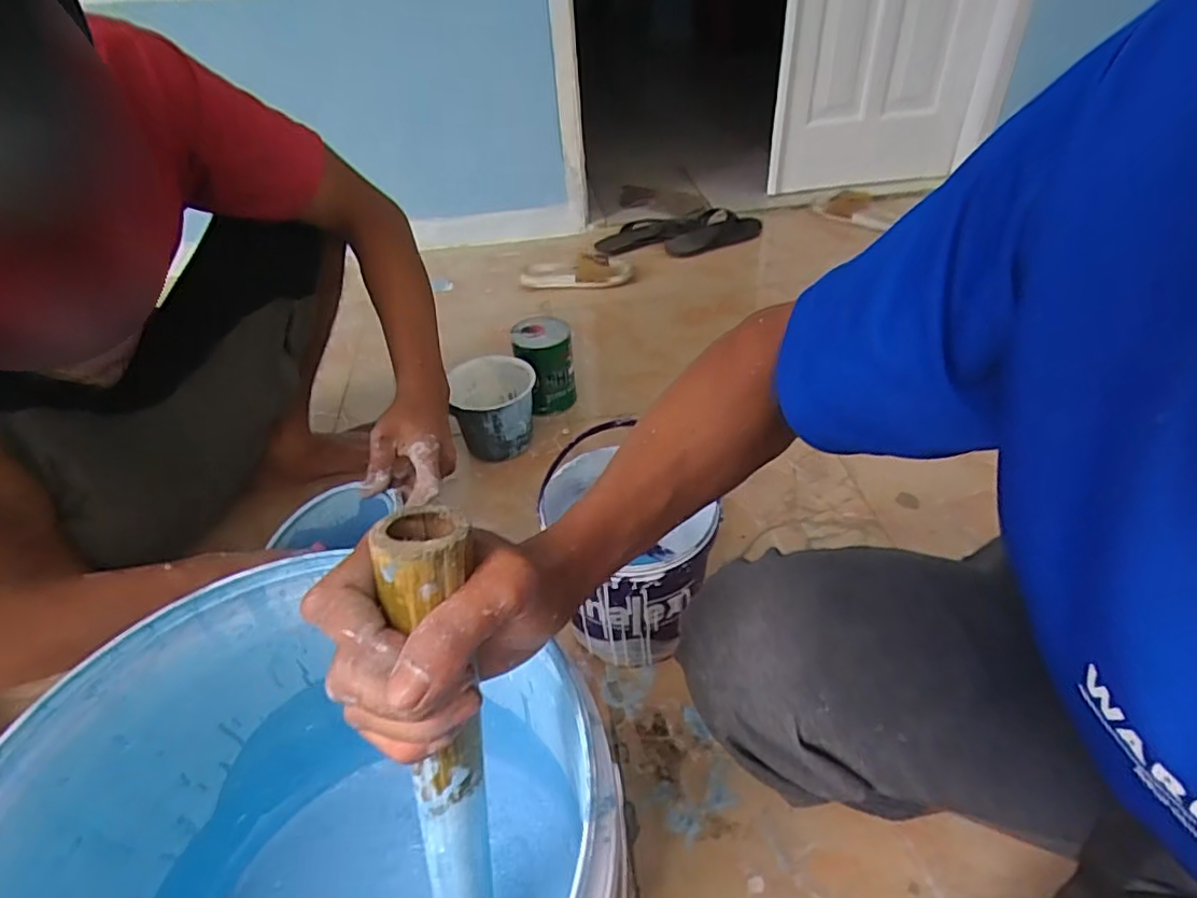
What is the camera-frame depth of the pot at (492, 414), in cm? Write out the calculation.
Edges: (491, 355), (491, 462)
True size parallel to the image plane ≈ 17.2 cm
Apparent size = 462 - 355 = 107 px
Focal length ≈ 650 px
Distance from the camera = focal length × true size / apparent size = 650 × 17.2 / 107 = 104.5 cm
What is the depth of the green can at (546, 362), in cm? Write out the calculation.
Edges: (538, 316), (548, 415)
True size parallel to the image plane ≈ 17.2 cm
Apparent size = √((548 - 538)² + (415 - 316)²) = 100 px
Distance from the camera = focal length × true size / apparent size = 650 × 17.2 / 100 = 111.8 cm
